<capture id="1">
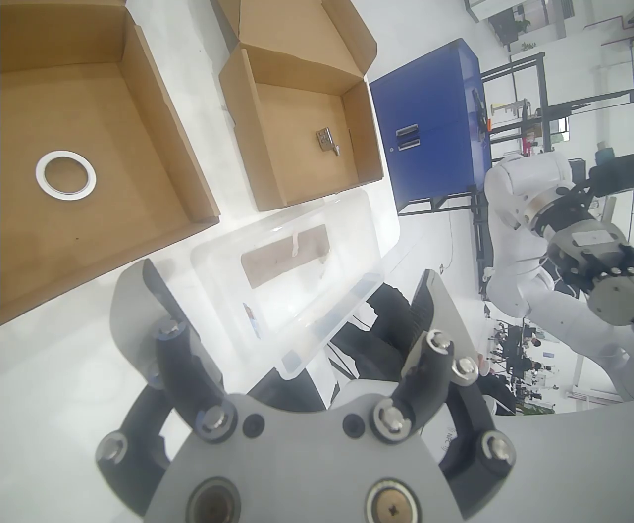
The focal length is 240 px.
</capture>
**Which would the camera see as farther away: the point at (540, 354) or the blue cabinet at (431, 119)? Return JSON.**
{"answer": "point at (540, 354)"}

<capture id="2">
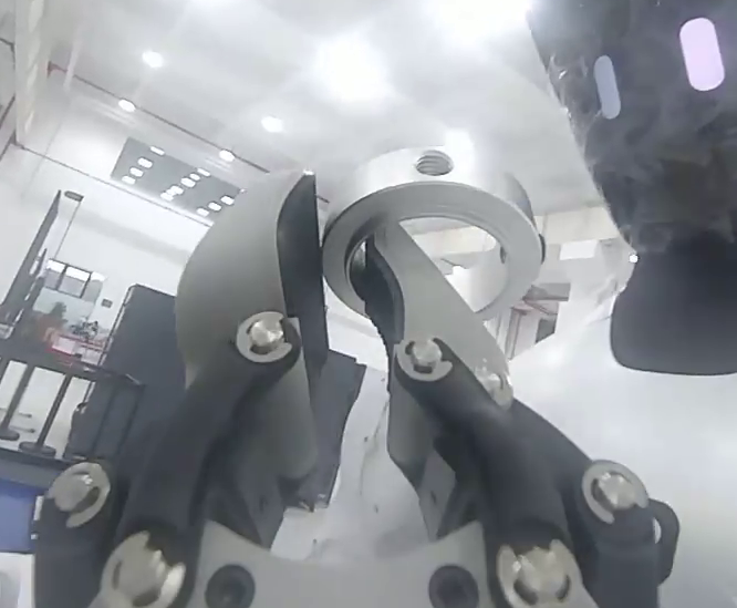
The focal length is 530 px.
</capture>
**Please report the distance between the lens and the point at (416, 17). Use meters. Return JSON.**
{"answer_m": 5.118}

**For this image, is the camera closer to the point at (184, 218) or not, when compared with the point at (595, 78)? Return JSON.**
{"answer": false}

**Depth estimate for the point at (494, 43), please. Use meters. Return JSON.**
{"answer_m": 5.144}

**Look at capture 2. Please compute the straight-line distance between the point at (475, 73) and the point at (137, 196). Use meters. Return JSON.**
{"answer_m": 4.764}

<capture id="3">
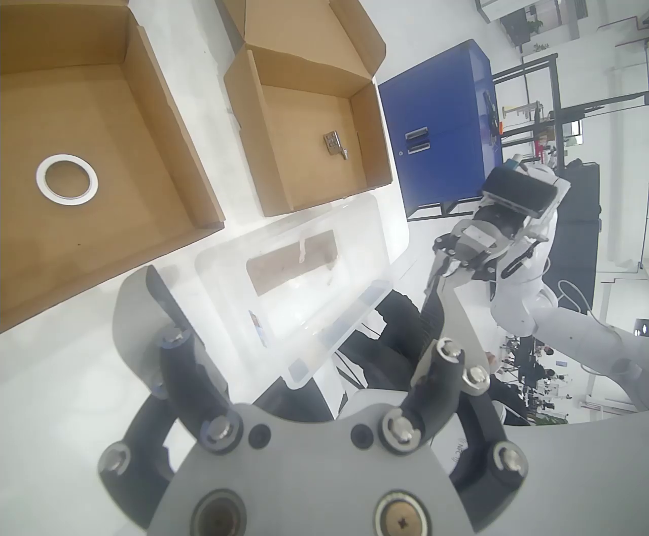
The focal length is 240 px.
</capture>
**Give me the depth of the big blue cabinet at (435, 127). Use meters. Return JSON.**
{"answer_m": 1.100}

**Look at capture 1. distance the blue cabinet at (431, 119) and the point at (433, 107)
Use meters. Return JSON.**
{"answer_m": 0.049}

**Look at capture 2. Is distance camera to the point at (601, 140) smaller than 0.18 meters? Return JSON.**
{"answer": false}

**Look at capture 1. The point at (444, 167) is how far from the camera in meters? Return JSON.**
{"answer_m": 1.125}

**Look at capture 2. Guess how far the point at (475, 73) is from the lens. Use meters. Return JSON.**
{"answer_m": 5.573}

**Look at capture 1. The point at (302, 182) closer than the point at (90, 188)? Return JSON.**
{"answer": false}

